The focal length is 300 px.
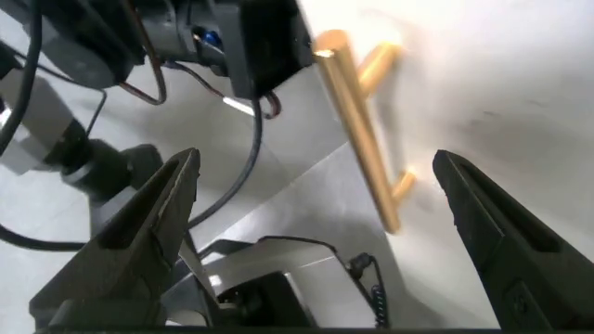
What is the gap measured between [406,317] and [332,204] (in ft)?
1.11

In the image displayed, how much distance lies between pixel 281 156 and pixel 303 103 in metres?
0.16

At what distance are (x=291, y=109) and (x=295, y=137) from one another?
0.284ft

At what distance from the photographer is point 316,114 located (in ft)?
2.54

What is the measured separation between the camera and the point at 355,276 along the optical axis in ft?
2.15

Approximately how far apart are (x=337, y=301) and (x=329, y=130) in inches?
16.80

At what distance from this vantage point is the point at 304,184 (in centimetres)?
93.2

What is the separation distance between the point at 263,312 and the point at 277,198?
0.37 meters

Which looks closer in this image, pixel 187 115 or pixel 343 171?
pixel 187 115

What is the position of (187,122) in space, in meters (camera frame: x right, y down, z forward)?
(-0.240, -0.098, 0.669)

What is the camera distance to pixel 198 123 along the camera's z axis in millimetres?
679

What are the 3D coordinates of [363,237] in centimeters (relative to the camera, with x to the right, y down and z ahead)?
(17.6, 18.1, 78.5)

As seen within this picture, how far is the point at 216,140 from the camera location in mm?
722

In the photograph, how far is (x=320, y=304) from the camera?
62.6 cm

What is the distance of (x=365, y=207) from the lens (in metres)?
0.82

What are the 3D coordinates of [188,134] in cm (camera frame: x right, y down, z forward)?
(-24.2, -7.6, 68.7)

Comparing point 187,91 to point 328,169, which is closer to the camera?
point 187,91

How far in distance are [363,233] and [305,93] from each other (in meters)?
0.39

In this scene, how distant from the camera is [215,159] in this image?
0.76m

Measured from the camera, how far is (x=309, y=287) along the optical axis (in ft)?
2.13

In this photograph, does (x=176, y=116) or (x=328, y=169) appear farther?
(x=328, y=169)
